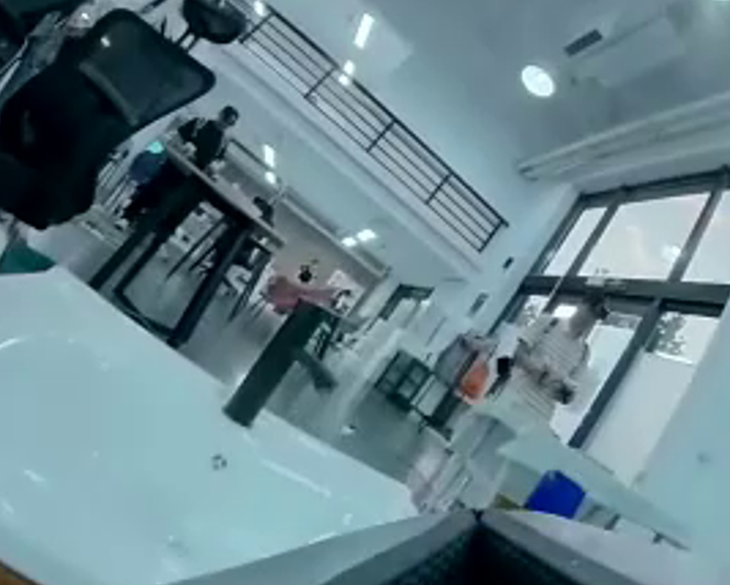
Prompt: In this picture, how far from the camera is the spot at pixel (x=381, y=285)? A rough figure will do.
Response: 6.5 meters

Prompt: I want to know how far the spot at pixel (x=600, y=1) is from the camera. A rough figure will do.
Response: 3.7 meters

Prompt: Can you tell how far the spot at pixel (x=507, y=321) is from the camera? A rough figure will do.
Response: 5.5 meters

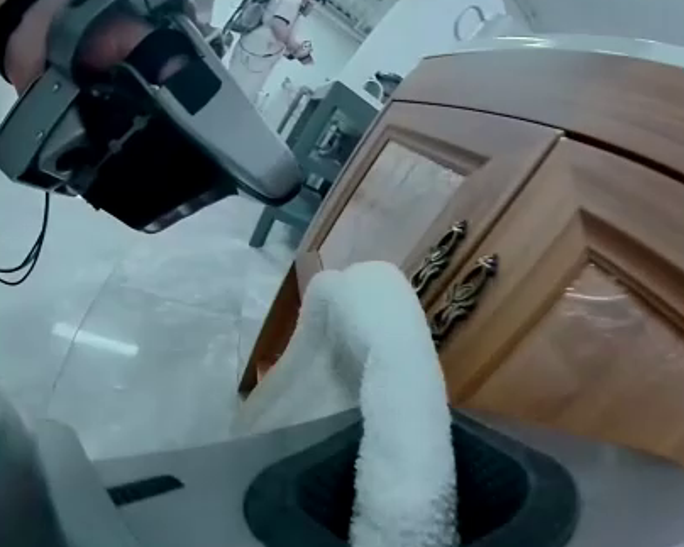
Prompt: In this picture, how far from the camera is the spot at pixel (x=403, y=109)? A rough figure will do.
Response: 0.3 meters

Prompt: I want to know how far the spot at pixel (x=393, y=46) is from the camera. A rough figure will do.
Response: 2.3 meters

Prompt: Can you tell how far the spot at pixel (x=561, y=100) is from the camera? A rough figure will do.
Response: 0.1 meters

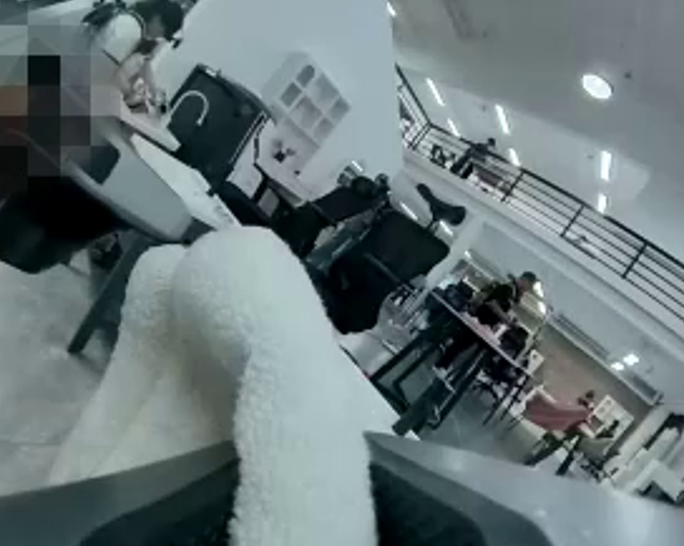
Prompt: In this picture, how far from the camera is the spot at pixel (x=86, y=283)? A rough figure will do.
Response: 1.8 meters

Prompt: I want to know how far the spot at pixel (x=172, y=149) is from the camera. A rough figure will do.
Response: 2.2 meters

Prompt: Can you tell how far the spot at pixel (x=237, y=348) is from the camera? A rough figure will do.
Response: 0.1 meters

